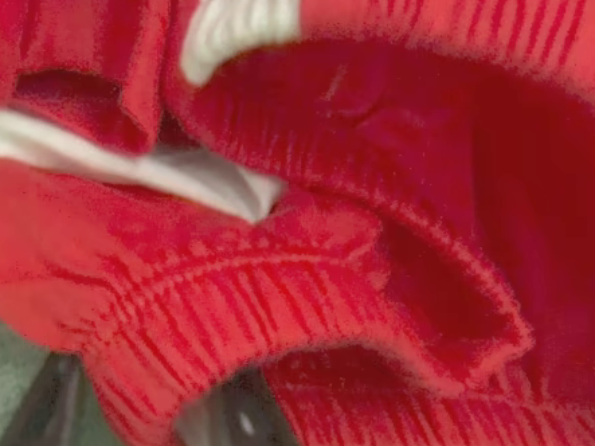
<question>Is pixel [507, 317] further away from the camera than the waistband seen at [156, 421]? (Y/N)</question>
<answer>Y</answer>
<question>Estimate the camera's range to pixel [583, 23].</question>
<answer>I'd say 9.8 centimetres.</answer>
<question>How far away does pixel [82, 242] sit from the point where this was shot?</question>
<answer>The depth is 9.6 centimetres.</answer>
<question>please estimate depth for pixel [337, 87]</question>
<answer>Pixel [337, 87] sits about 11.6 centimetres away.</answer>
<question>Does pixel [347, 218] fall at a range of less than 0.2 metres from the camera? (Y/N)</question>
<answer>Y</answer>
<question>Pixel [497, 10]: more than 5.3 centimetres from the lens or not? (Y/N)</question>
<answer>Y</answer>
